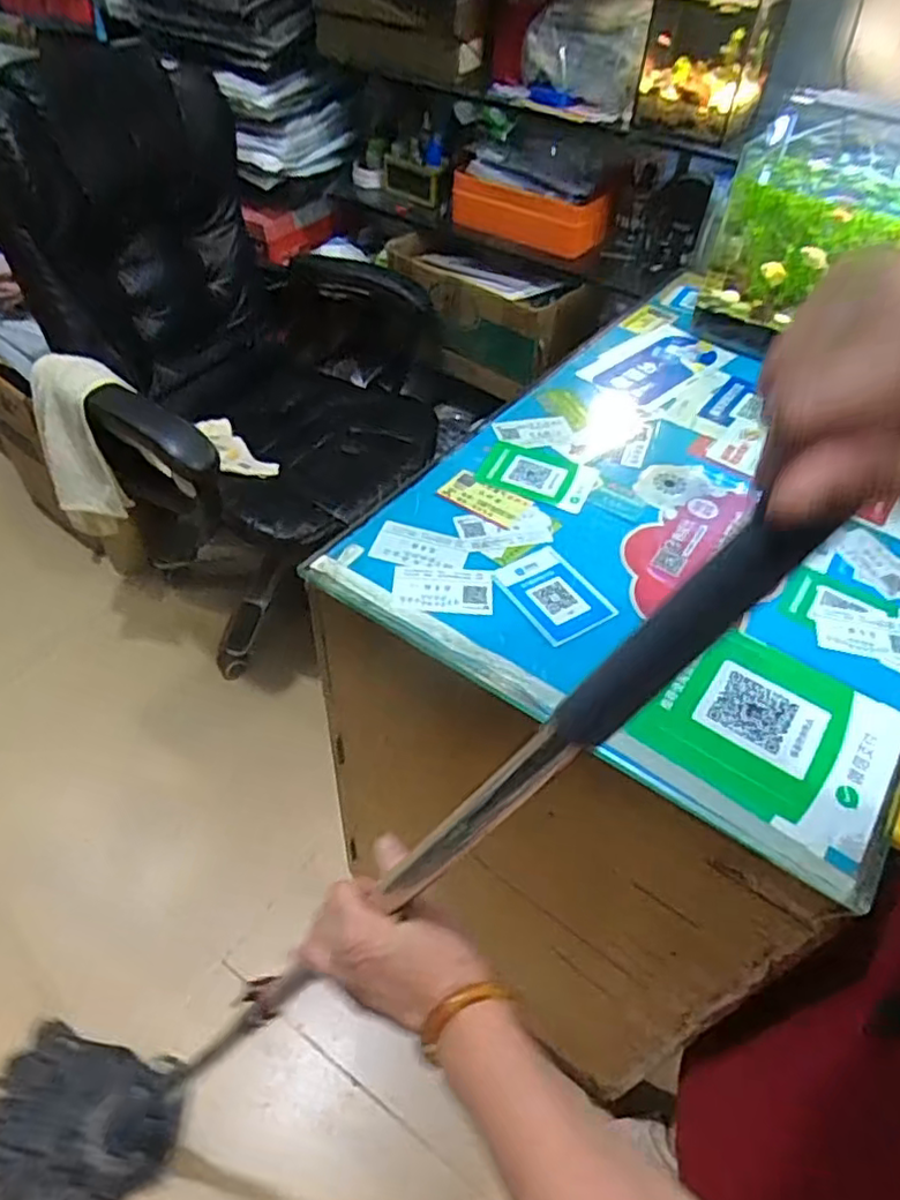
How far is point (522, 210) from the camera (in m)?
1.300
